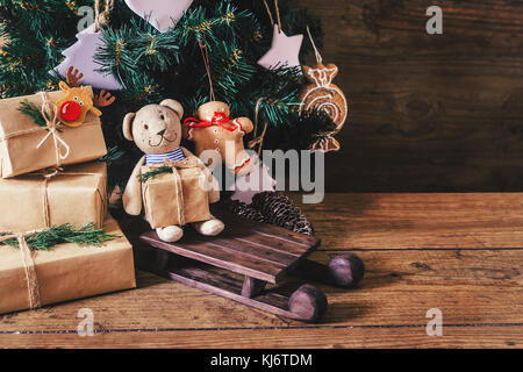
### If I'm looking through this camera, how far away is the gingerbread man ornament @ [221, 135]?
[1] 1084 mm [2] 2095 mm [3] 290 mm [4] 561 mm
[1]

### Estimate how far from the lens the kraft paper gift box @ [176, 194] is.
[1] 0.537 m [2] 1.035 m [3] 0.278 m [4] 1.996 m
[2]

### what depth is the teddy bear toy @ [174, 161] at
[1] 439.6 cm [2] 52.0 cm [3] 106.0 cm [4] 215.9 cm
[3]

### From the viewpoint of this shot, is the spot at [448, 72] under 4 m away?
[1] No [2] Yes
[2]

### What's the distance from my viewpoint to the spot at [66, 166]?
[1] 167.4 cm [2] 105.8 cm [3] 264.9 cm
[2]

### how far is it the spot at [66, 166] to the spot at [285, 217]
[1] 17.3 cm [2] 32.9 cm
[2]

